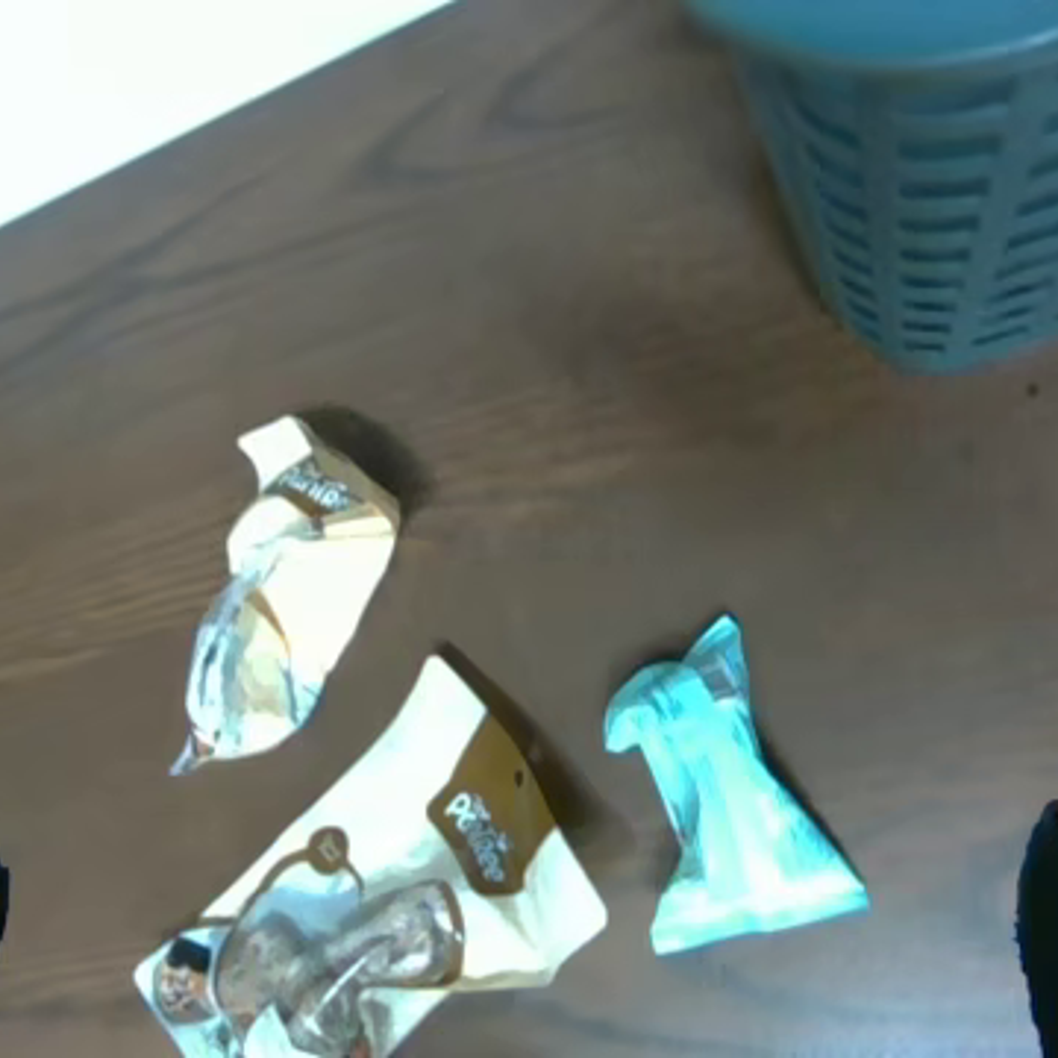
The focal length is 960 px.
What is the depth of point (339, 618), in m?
0.505
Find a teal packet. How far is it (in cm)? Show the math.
Position in the image: (768, 880)
Endpoints: (691, 648), (762, 930)
Span in pixels = √((762 − 691)² + (930 − 648)²) = 291 px
True span ≈ 11.7 cm
Distance = focal length × true span ÷ span in pixels = 960 × 11.7 ÷ 291 = 38.6 cm
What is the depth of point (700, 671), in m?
0.408
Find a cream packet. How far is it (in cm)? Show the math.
Position in the image: (315, 530)
Endpoints: (261, 751), (326, 449)
Span in pixels = √((326 − 261)² + (751 − 449)²) = 309 px
True span ≈ 16.1 cm
Distance = focal length × true span ÷ span in pixels = 960 × 16.1 ÷ 309 = 50.0 cm
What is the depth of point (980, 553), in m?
0.409
